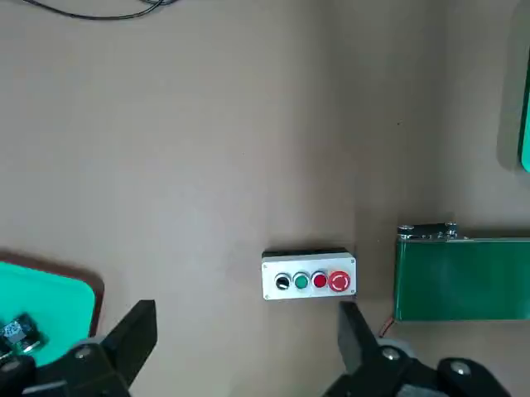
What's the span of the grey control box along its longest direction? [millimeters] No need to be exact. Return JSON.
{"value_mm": 170}
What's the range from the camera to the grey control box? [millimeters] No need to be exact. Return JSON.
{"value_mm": 577}
